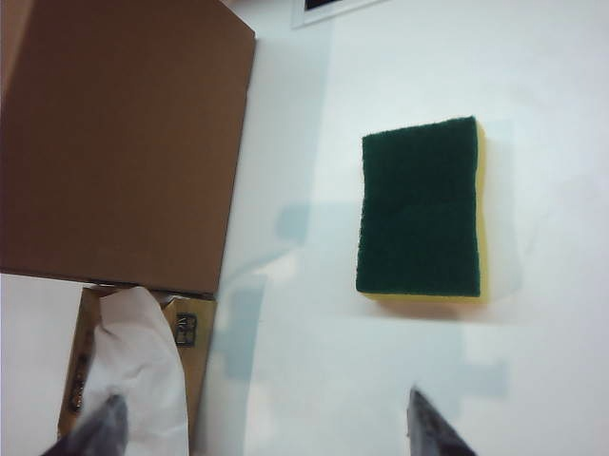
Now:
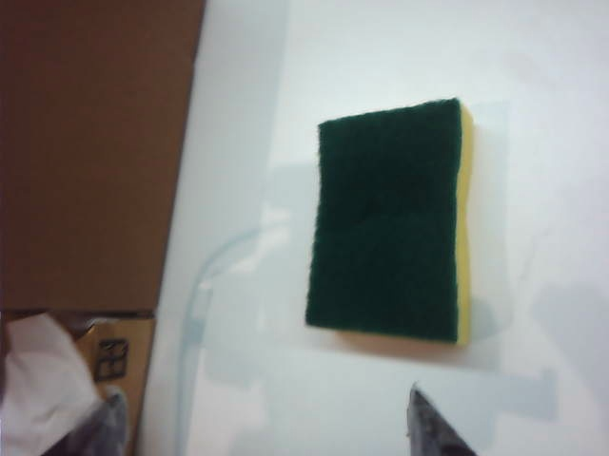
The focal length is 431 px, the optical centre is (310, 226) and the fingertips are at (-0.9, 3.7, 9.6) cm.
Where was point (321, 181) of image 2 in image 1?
[365, 181]
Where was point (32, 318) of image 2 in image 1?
[127, 291]
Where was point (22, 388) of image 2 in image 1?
[111, 350]
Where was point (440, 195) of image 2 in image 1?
[463, 188]
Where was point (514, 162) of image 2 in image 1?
[518, 165]
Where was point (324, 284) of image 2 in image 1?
[370, 259]
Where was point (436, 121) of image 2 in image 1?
[457, 133]
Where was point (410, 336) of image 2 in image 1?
[443, 294]
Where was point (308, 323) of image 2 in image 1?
[358, 290]
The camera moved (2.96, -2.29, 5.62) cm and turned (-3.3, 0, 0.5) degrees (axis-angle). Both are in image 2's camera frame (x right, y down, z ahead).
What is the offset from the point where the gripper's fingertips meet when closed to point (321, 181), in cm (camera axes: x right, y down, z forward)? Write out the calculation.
Match in image 1: (365, 181)
Lens distortion: small
Corrected for the turn = (365, 181) rotated by (3.3, 0, -0.5) degrees = (365, 155)
Shift in x = 365 − 321 = 44 px
Pixels from centre = 365 − 310 = 55 px
Depth = (focal length × move right − pixels from centre × move ahead) / shift = (431 × 2.96 − 55 × 5.62) / 44 = (1275.76 − 309.1) / 44 = 966.66 / 44 = 22.0 cm
Right of the camera = (x − centre x) × depth / focal length = (321 − 310) × 22.0 / 431 = 0.6 cm
Down from the camera = (y − centre y) × depth / focal length = (181 − 226) × 22.0 / 431 = -2.3 cm
From the fingertips = (right, down, depth) − fingertips = (0.6, -2.3, 22.0) − (-0.9, 3.7, 9.6) = (1.5, -6.0, 12.4) cm
If I closed now, would that point be between the fingertips? no
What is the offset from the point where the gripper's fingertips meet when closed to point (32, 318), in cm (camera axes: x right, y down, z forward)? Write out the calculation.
Match in image 1: (127, 291)
Lens distortion: small
Corrected for the turn = (127, 291) rotated by (3.3, 0, -0.5) degrees = (129, 267)
Shift in x = 129 − 32 = 97 px
Pixels from centre = 129 − 310 = -181 px
Depth = (focal length × move right − pixels from centre × move ahead) / shift = (431 × 2.96 − (-181) × 5.62) / 97 = (1275.76 − (-1017.22)) / 97 = 2292.98 / 97 = 23.6 cm
Right of the camera ≈ -15.0 cm
Down from the camera ≈ 5.0 cm
From the fingertips = (right, down, depth) − fingertips = (-15.0, 5.0, 23.6) − (-0.9, 3.7, 9.6) = (-14.1, 1.3, 14.0) cm
If I closed now, would that point be between the fingertips? no
